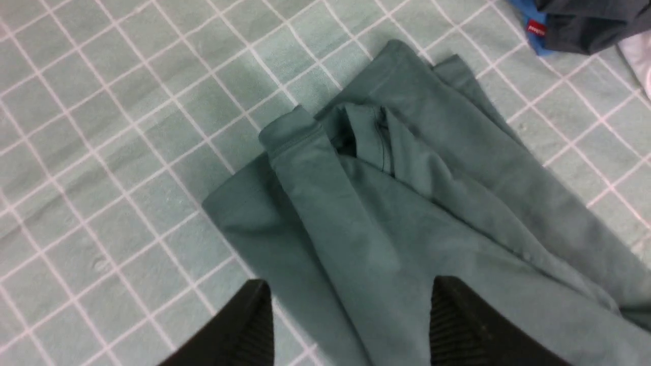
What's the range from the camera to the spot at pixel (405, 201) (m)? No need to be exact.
roughly 0.34 meters
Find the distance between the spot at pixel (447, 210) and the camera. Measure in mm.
roughly 340 millimeters
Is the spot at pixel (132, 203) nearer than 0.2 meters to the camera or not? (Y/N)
N
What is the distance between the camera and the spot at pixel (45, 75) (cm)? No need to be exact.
roughly 39 centimeters
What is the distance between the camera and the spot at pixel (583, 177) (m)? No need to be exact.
roughly 0.37 meters
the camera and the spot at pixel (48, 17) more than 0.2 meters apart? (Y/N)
Y
